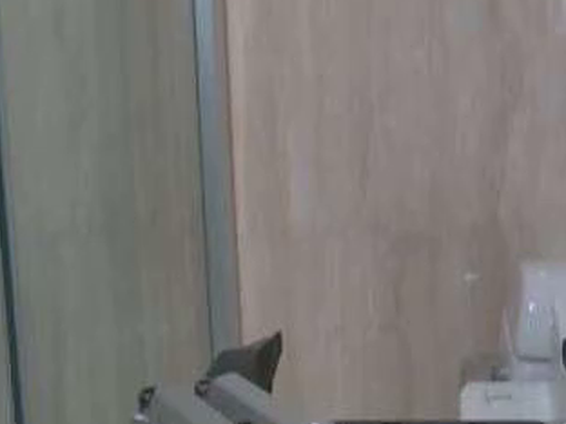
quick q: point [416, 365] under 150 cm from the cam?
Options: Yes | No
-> Yes
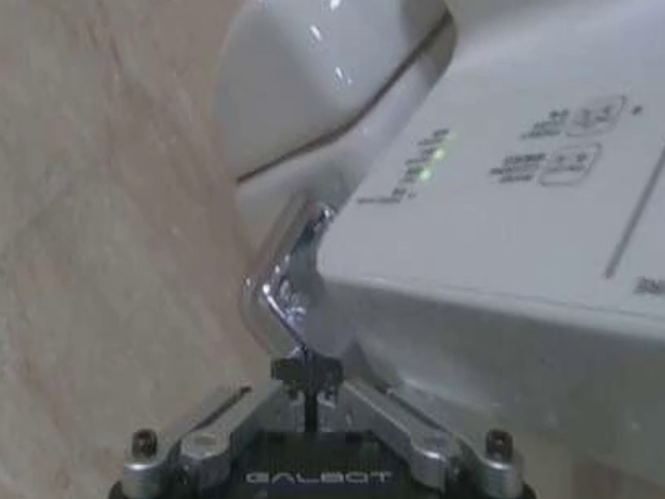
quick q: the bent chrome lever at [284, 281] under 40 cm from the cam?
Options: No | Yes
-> Yes
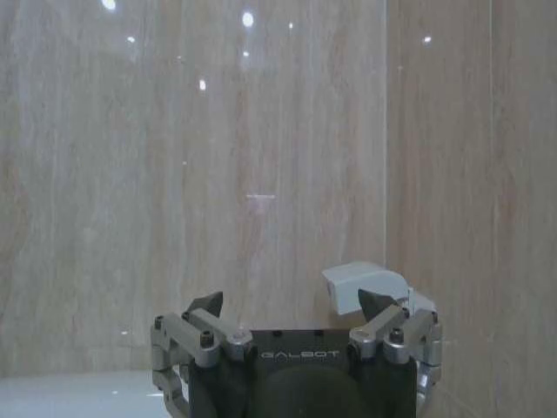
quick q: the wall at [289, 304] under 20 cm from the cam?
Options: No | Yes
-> No
